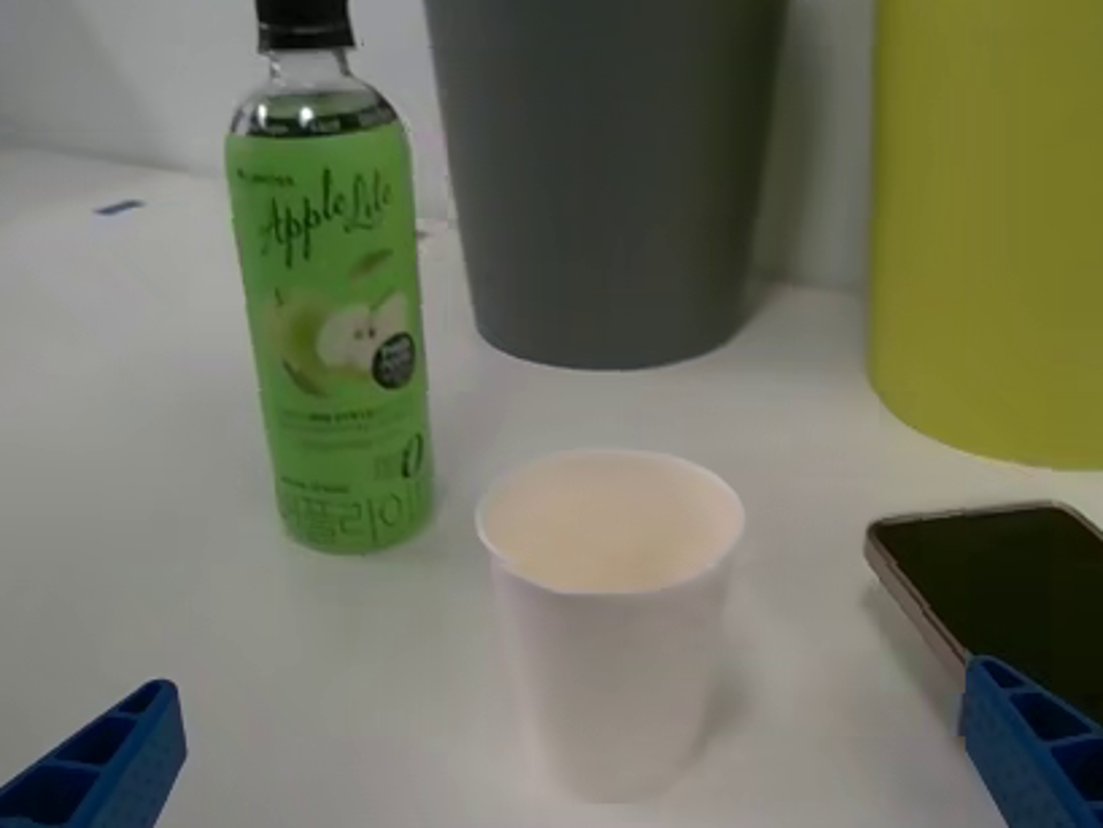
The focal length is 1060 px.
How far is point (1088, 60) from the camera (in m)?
0.382
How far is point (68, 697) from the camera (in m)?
0.341
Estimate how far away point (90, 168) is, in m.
0.953
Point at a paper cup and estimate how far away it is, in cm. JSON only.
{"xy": [616, 618], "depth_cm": 25.9}
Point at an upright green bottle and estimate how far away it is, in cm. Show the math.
Location: (330, 311)
Opposite edges: (240, 275), (417, 259)
Size in pixels = sqrt((417 - 240)^2 + (275 - 259)^2) = 178 px
Actual size: about 6.2 cm
Depth = focal length * actual size / size in pixels = 1060 * 6.2 / 178 = 36.9 cm
